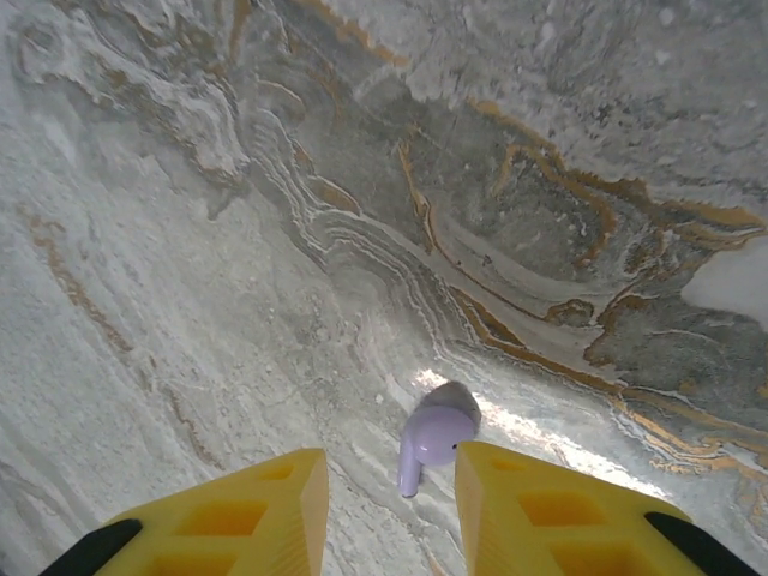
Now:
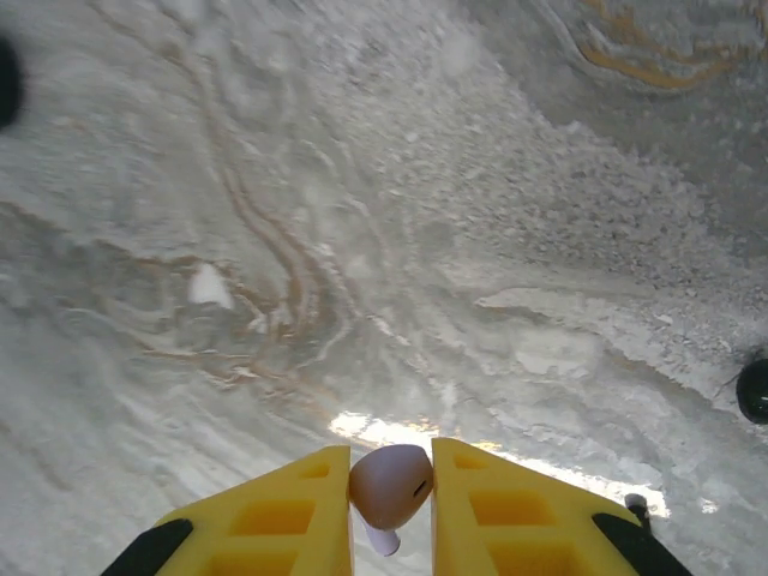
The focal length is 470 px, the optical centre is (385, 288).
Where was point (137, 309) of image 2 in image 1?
[517, 263]
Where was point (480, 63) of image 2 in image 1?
out of view
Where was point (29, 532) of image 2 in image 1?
[124, 484]
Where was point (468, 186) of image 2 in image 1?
out of view
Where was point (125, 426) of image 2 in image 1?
[380, 432]
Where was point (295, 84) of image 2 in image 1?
out of view
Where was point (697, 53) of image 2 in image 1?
out of view
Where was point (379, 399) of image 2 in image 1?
out of view
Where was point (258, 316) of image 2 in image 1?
out of view
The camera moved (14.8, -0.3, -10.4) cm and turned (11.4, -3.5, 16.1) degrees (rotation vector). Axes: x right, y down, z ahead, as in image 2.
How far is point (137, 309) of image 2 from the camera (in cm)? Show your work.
Same point in image 1: (517, 263)
Lens distortion: small
Without the rotation = (517, 263) rotated by (-11.4, 3.5, -16.1) degrees = (549, 316)
Disparity in x = 549 - 137 = 412 px
Pixels from centre = 549 - 385 = 164 px
Depth = (focal length · move right - pixels from centre · move ahead) / disparity = (470 · 14.8 - 164 · (-10.4)) / 412 = (6956 - (-1705.6)) / 412 = 8661.6 / 412 = 21.0 cm
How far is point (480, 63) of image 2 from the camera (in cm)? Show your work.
Same point in image 1: out of view, so can't triangulate
Estimated depth ≈ 13.5 cm
